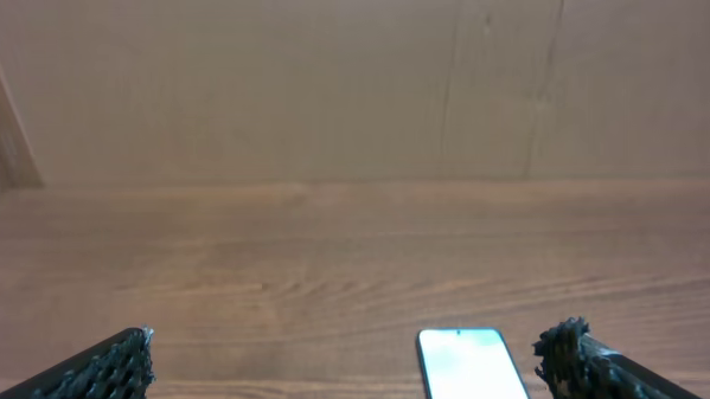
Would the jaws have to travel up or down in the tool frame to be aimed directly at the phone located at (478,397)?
down

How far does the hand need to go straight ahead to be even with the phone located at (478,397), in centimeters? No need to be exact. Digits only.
13

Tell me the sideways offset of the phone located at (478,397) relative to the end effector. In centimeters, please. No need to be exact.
right by 11

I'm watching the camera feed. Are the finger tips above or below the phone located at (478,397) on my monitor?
above

